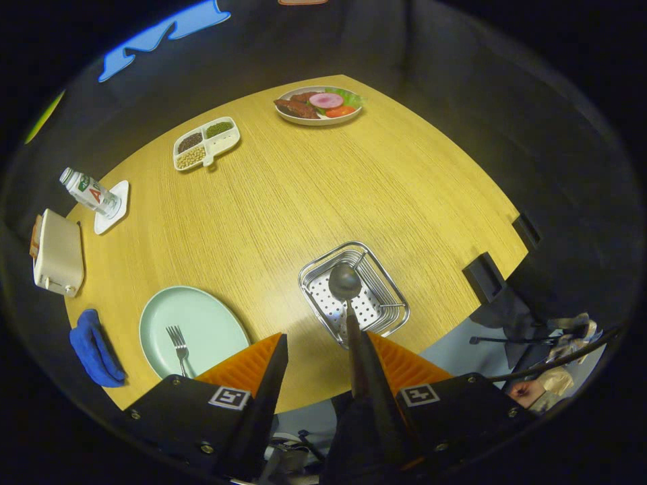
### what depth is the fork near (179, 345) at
23.1 cm

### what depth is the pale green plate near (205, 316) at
24.8 cm

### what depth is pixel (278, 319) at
26.0 cm

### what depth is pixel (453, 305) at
26.2 cm

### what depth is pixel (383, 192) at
33.8 cm

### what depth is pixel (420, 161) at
37.2 cm

